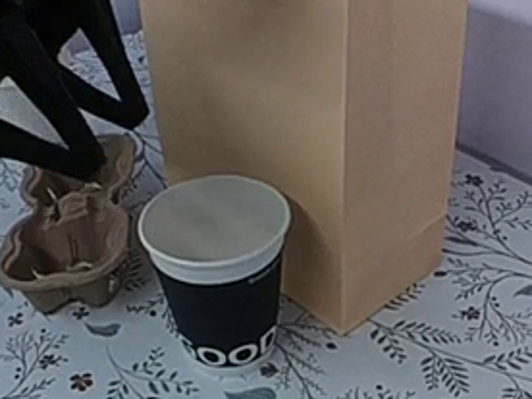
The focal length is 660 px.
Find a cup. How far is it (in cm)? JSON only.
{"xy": [211, 230], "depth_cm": 39.8}
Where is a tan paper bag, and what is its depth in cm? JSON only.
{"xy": [305, 22], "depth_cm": 32.4}
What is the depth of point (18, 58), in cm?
21.7
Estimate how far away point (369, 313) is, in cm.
46.7
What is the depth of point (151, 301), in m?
0.48
